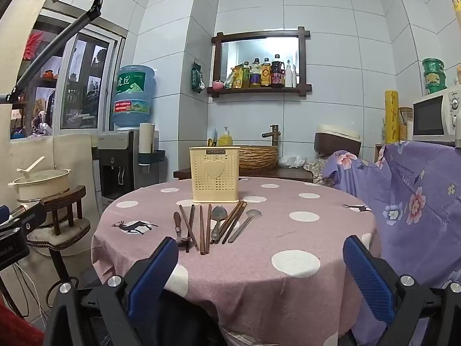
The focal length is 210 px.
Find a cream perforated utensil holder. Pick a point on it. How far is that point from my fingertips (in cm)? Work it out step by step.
Where the fingertips would meet: pixel (261, 235), depth ≈ 12.9 cm
Cream perforated utensil holder: pixel (214, 166), depth ≈ 54.1 cm
Forward = object depth - fingertip depth = 54.1 - 12.9 = 41.2 cm
Right of the fingertips ≈ -12.4 cm
Down from the fingertips ≈ -7.2 cm
Distance = √(forward² + right² + down²) = √(41.2² + (-12.4)² + (-7.2)²) = 43.6 cm
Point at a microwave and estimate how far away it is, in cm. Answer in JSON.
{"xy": [428, 127], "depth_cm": 72.3}
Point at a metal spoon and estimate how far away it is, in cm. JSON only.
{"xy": [253, 212], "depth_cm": 47.4}
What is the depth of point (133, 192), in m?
0.625
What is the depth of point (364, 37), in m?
1.155
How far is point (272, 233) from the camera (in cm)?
37.1
